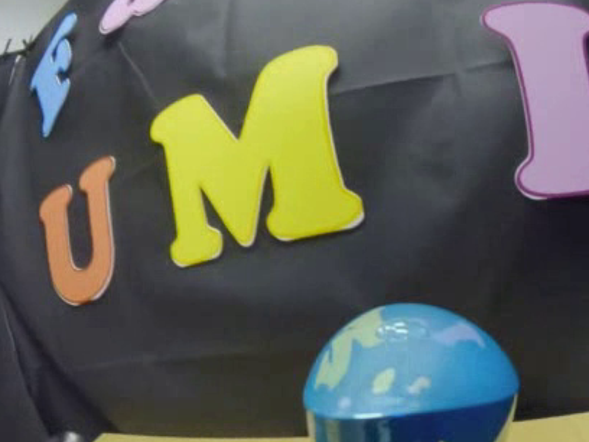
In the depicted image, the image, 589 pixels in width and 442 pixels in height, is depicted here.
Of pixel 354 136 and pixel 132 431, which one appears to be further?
pixel 132 431

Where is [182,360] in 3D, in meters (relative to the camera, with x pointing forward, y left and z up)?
(0.899, 0.231, -0.297)

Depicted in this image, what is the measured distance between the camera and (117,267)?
3.116 ft

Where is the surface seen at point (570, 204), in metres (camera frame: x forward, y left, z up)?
(0.634, -0.402, 0.056)

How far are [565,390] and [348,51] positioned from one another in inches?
28.93

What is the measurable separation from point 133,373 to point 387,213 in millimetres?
665

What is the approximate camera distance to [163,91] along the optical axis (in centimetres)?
88.2

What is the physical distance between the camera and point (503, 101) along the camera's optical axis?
64.1 centimetres

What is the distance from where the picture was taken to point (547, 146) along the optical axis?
62.9cm

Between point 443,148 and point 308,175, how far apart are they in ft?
0.699

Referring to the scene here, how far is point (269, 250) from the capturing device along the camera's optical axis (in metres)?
0.803

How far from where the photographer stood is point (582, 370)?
2.112 ft

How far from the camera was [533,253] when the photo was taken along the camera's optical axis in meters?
0.657

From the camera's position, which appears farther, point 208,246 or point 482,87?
point 208,246

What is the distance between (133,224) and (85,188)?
0.167 meters

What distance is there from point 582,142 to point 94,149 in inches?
35.17

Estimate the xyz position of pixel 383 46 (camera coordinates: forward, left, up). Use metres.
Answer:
(0.701, -0.116, 0.322)

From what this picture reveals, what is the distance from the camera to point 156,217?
0.902 metres

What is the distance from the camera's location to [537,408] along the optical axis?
2.209ft

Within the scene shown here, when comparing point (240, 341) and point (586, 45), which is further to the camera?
point (240, 341)

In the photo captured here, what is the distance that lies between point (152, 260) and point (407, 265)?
494mm
